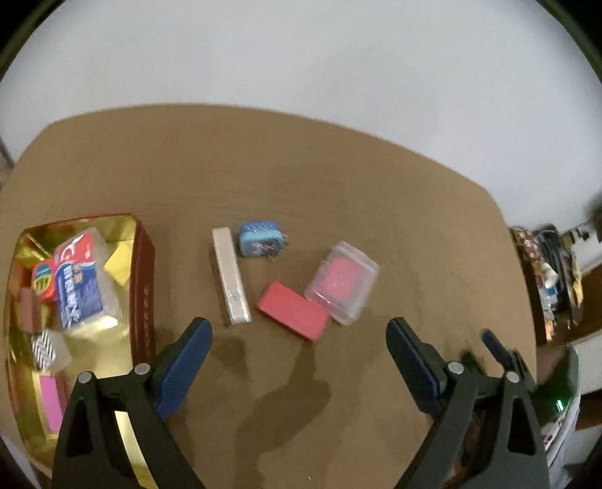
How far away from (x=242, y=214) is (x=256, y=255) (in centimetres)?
5.0

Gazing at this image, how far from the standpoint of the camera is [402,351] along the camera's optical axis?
3.40 inches

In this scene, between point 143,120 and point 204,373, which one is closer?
point 204,373

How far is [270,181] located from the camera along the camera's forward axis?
25.8cm

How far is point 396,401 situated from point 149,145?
428 mm

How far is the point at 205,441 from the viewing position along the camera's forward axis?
135 mm

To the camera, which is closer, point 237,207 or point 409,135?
point 237,207

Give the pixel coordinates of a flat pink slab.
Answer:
(51, 403)

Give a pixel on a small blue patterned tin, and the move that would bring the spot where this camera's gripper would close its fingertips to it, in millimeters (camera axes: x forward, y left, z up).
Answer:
[260,239], offset (62, 34, 47)

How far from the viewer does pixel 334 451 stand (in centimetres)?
15.7

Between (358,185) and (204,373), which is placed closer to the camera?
(204,373)

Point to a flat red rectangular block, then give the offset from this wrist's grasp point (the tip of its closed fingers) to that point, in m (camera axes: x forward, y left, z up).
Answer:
(292, 310), offset (0.055, 0.006, -0.012)

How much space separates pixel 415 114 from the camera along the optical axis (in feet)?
0.976

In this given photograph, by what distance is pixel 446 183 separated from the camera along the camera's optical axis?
385 millimetres

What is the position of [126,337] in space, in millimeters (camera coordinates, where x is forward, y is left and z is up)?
(151, 154, -73)

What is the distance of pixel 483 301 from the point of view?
287 millimetres

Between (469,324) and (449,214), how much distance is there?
0.630ft

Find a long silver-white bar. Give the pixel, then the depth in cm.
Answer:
(230, 277), 18.0 cm

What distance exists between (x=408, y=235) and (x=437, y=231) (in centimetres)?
7.2

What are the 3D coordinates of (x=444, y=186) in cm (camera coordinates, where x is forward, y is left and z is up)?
(37.6, -28.1, 13.2)

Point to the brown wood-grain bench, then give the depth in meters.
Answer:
(301, 169), 0.279 meters

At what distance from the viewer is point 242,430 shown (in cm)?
14.8

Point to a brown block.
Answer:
(28, 310)
